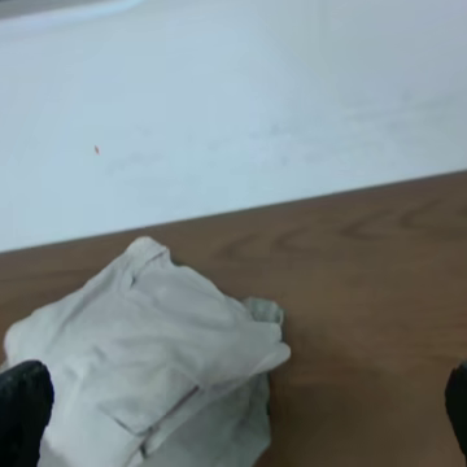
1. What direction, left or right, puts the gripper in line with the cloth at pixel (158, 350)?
Left.
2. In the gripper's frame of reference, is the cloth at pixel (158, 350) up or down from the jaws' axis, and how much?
Down by 179 mm.
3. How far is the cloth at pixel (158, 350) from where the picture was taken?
364 mm.
